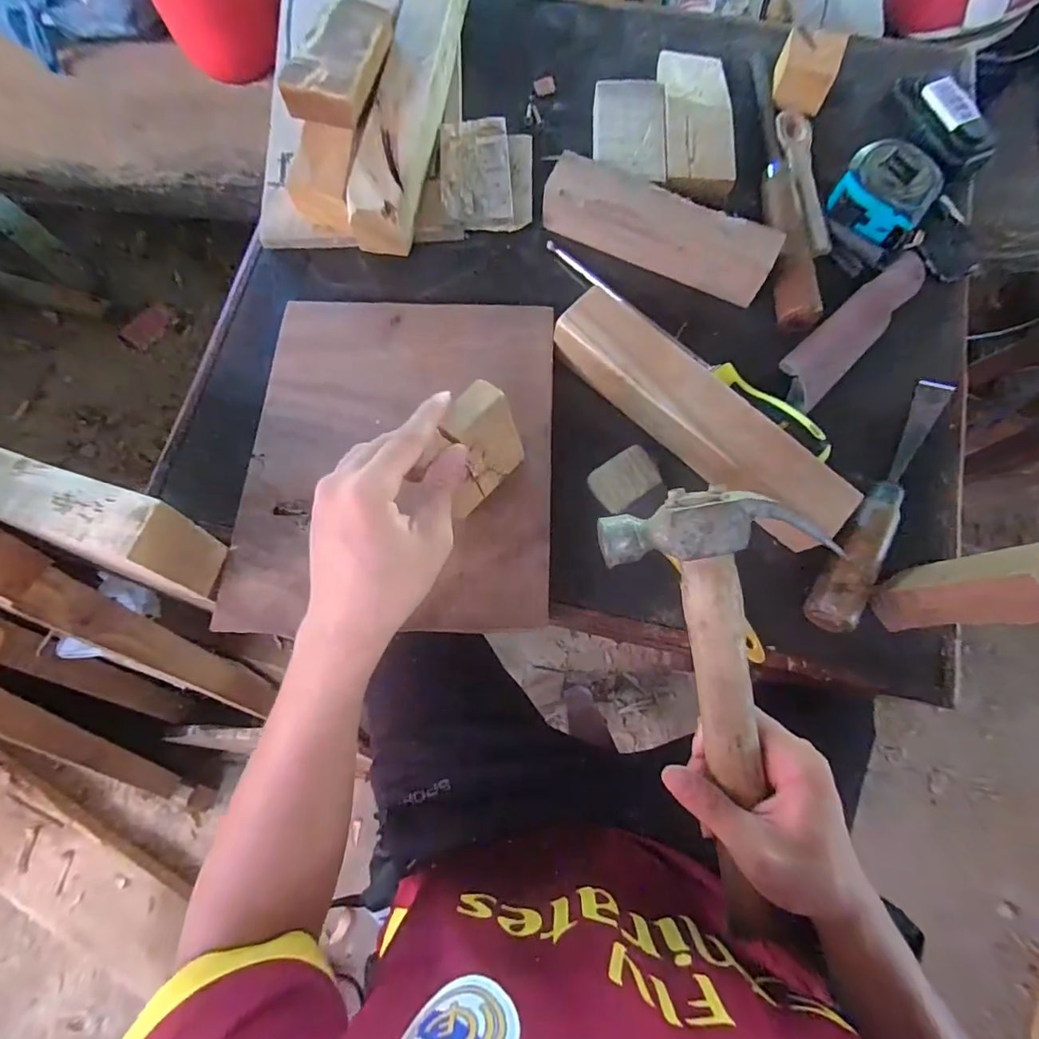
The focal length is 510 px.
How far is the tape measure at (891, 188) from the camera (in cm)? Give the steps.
Opposite edges: (916, 146), (852, 236)
Physical size ≈ 9.1 cm
Size in pixels = sqrt((916 - 852)^2 + (236 - 146)^2) = 110 px
Depth = focal length * physical size / size in pixels = 510 * 9.1 / 110 = 42.2 cm
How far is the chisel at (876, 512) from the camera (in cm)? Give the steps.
Opposite edges: (946, 384), (822, 629)
Physical size ≈ 20.3 cm
Size in pixels = sqrt((946 - 822)^2 + (629 - 384)^2) = 275 px
Depth = focal length * physical size / size in pixels = 510 * 20.3 / 275 = 37.6 cm
